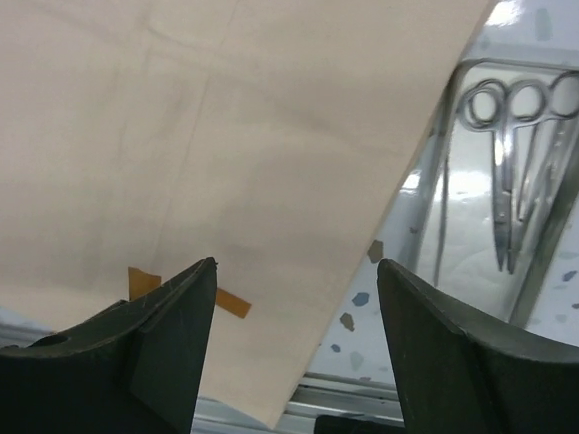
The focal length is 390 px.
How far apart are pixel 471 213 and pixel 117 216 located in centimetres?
28.3

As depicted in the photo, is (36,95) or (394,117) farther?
(36,95)

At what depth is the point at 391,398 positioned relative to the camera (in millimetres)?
356

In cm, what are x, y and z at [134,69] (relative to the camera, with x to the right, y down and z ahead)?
(-11.2, -10.7, 28.6)

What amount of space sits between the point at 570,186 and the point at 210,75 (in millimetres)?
255

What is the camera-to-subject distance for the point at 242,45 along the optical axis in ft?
0.872

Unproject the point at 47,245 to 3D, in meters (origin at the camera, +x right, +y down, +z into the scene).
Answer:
(-0.222, 0.026, 0.363)

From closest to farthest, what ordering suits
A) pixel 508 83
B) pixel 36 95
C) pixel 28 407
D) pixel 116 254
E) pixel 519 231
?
pixel 28 407, pixel 508 83, pixel 519 231, pixel 36 95, pixel 116 254

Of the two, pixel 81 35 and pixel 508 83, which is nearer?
pixel 508 83

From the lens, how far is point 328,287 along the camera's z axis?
32.2 cm

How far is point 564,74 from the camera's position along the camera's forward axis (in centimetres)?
23.8

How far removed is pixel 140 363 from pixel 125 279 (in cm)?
30.5

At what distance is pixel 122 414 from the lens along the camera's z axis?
72 millimetres

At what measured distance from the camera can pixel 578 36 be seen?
22.9 cm

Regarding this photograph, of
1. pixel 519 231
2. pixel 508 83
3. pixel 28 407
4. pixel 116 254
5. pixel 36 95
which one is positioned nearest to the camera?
pixel 28 407

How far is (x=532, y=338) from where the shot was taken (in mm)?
74

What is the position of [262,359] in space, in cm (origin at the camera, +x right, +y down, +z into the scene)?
(-2.5, 13.2, 36.4)

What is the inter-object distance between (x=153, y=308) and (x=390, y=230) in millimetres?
230

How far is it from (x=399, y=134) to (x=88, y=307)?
326 mm

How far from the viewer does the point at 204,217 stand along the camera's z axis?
320 millimetres

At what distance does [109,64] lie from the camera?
0.289 metres

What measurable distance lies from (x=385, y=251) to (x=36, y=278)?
0.328 metres

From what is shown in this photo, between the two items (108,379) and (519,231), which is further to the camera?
(519,231)
